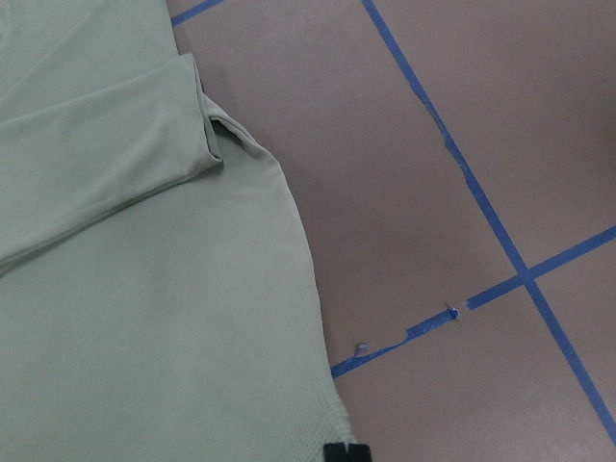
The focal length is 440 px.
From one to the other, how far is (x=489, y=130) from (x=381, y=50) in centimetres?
13.3

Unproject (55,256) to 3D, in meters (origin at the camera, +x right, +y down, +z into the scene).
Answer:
(-0.251, 0.027, 0.440)

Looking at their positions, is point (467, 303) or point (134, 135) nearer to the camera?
point (467, 303)

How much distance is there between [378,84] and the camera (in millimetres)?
441

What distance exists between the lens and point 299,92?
0.447 metres

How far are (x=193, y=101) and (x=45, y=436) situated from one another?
343 mm

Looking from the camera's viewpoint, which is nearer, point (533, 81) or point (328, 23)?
point (533, 81)

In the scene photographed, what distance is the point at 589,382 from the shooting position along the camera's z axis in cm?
37.7

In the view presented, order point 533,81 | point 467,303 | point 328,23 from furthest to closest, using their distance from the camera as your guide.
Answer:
point 328,23
point 533,81
point 467,303

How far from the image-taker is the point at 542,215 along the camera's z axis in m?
0.405

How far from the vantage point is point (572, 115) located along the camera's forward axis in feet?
1.370

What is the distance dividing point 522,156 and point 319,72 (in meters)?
0.212

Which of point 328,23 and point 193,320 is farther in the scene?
point 328,23

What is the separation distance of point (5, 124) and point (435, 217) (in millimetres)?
453

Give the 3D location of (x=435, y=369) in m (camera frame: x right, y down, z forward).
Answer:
(0.111, 0.123, 0.390)

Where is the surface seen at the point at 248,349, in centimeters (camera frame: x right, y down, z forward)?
(-5.2, 10.4, 38.5)

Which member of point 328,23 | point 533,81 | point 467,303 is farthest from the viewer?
point 328,23

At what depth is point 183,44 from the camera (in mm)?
467

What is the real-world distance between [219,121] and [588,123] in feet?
1.154

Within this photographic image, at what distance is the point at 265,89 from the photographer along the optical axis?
1.478 ft

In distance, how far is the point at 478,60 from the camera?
436mm

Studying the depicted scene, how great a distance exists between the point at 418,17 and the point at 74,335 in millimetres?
459

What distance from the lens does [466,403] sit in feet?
1.258
